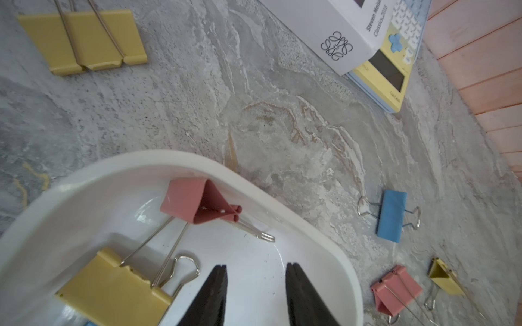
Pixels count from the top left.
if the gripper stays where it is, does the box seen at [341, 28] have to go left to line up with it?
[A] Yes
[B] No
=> [A] Yes
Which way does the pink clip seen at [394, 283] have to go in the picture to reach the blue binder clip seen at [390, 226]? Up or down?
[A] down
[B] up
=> [B] up
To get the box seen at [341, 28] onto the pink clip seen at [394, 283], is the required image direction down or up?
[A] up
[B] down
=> [B] down
